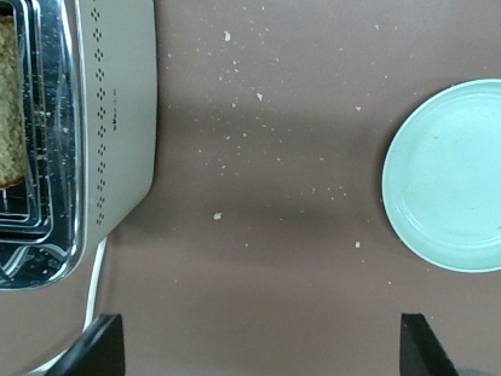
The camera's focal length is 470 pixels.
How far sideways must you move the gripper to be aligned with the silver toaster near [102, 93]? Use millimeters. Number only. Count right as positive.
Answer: -120
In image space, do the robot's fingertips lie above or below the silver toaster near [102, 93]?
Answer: below
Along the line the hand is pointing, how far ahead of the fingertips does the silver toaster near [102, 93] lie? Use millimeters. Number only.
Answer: 163
